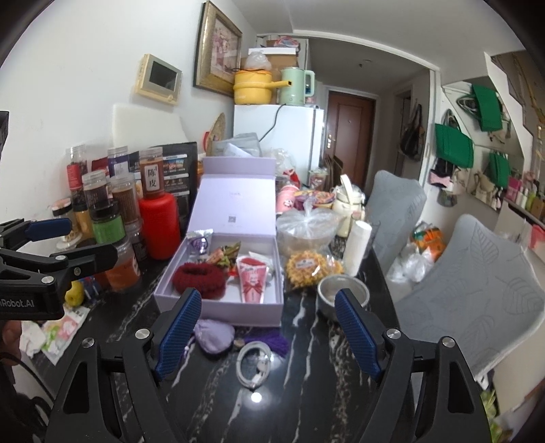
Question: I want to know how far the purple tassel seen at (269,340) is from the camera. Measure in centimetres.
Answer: The purple tassel seen at (269,340) has a depth from the camera of 30.4 cm.

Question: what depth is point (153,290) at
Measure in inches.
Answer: The camera sees point (153,290) at a depth of 15.2 in.

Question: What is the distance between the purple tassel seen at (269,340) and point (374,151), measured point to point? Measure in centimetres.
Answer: In the real scene, the purple tassel seen at (269,340) and point (374,151) are separated by 386.9 cm, point to point.

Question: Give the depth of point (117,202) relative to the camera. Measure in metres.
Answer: Point (117,202) appears at a camera distance of 0.324 m.

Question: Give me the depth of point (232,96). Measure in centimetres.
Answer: In this image, the depth of point (232,96) is roughly 109.1 cm.

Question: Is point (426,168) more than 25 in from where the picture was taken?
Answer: yes

